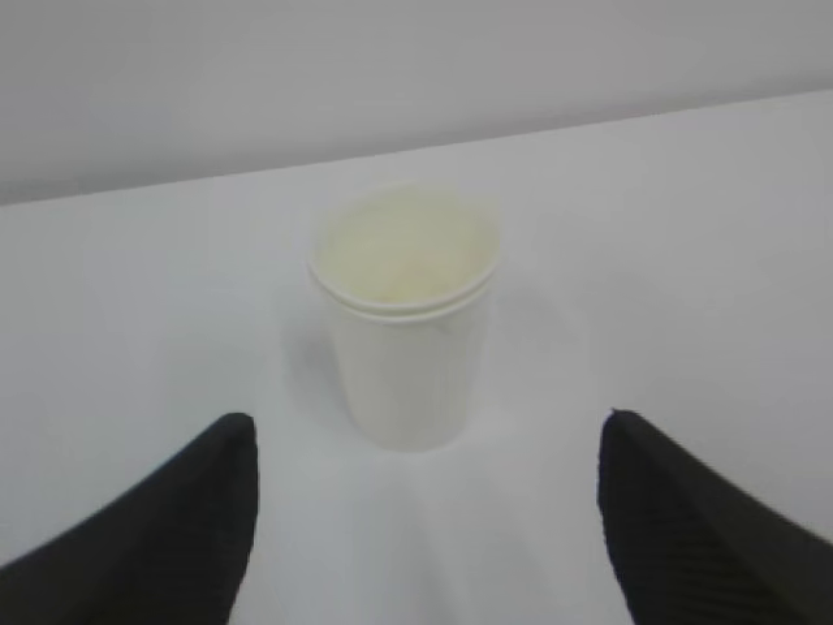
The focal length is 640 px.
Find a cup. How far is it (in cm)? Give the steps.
Location: (406, 354)
Edges: (327, 325), (484, 329)
Apparent span = √((484 − 327)² + (329 − 325)²) = 157 px
Actual span ≈ 5.6 cm
Depth = focal length × actual span / apparent span = 640 × 5.6 / 157 = 22.8 cm
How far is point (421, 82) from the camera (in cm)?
44.9
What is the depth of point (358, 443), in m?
0.258
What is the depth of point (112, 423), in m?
0.265
